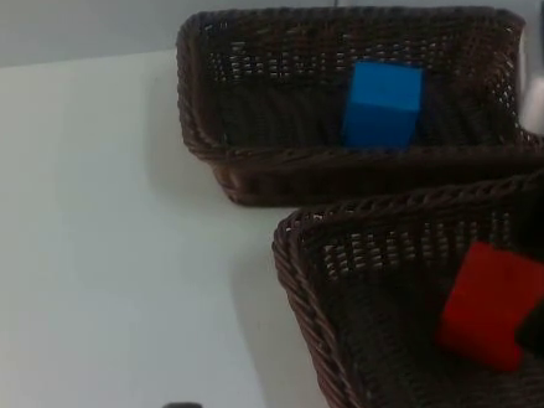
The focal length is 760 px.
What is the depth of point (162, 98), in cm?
67.4
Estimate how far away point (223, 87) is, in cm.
65.0
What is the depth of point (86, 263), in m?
0.540
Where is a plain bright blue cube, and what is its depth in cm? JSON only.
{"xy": [383, 104], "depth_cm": 55.1}
